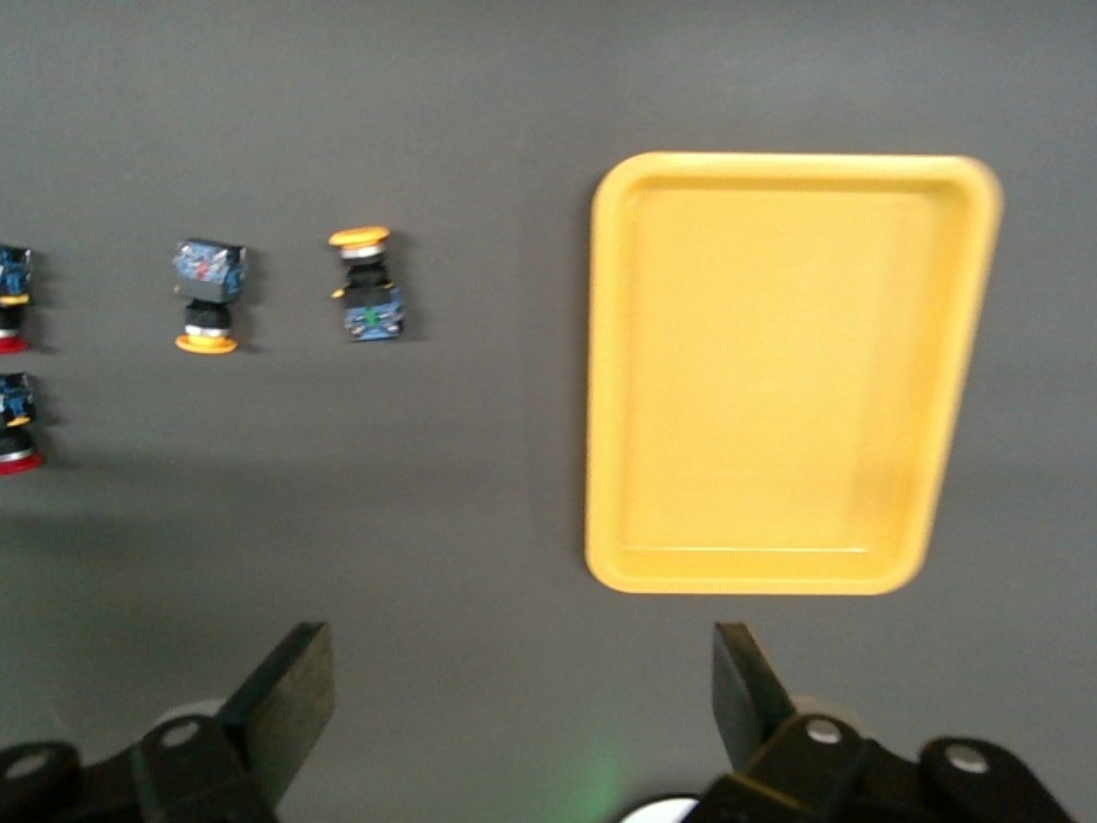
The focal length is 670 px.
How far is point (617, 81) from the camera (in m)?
0.440
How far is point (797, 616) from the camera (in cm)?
57.6
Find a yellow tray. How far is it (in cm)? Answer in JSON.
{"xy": [785, 300], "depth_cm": 48.3}
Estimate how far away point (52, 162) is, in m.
0.467
